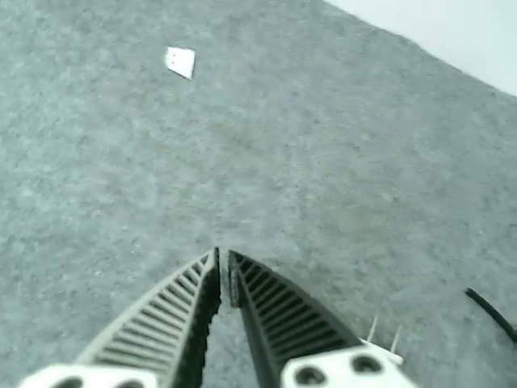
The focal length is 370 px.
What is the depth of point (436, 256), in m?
0.230
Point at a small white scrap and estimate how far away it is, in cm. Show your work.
Location: (178, 58)
Edge pixels: (165, 60), (193, 65)
Span in pixels = sqrt((193 - 165)^2 + (65 - 60)^2) = 28 px
Physical span: about 1.9 cm
Depth = focal length * physical span / span in pixels = 370 * 1.9 / 28 = 25.1 cm
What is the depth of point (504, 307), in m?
0.224
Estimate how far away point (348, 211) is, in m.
0.230
